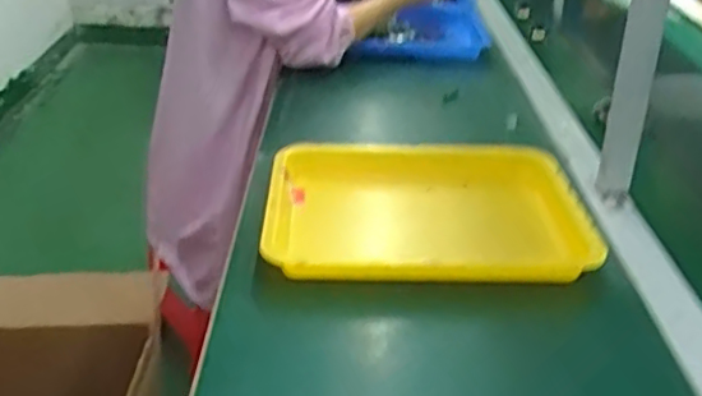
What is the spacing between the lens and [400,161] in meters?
0.88

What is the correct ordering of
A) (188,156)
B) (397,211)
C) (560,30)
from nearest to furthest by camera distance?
(397,211)
(188,156)
(560,30)

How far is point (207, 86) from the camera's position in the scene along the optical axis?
1.33m

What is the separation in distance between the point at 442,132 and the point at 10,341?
76.3 centimetres

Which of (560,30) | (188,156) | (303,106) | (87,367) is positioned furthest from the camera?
(560,30)

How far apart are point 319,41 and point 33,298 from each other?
0.61 meters

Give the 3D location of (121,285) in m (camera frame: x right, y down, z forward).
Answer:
(-0.372, 0.142, 1.220)

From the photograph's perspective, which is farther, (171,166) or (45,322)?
(171,166)

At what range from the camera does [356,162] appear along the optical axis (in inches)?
34.66

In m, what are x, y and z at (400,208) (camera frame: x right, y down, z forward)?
(0.056, 0.012, 0.853)

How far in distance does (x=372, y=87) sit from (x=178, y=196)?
0.45m

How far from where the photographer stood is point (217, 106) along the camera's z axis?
131.8 cm

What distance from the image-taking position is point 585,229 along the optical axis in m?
0.77

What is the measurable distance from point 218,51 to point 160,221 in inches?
14.02

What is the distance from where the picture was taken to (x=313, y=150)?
88.2 centimetres

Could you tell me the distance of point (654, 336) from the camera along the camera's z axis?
67.0 centimetres

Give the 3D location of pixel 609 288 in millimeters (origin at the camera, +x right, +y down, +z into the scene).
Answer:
(241, 84, 702)

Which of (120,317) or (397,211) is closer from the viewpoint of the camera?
(397,211)

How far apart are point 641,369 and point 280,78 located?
758 millimetres

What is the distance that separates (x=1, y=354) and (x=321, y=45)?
711 millimetres

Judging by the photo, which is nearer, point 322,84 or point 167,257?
point 322,84

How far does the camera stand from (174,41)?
133.0cm

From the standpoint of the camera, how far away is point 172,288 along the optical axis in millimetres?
1449
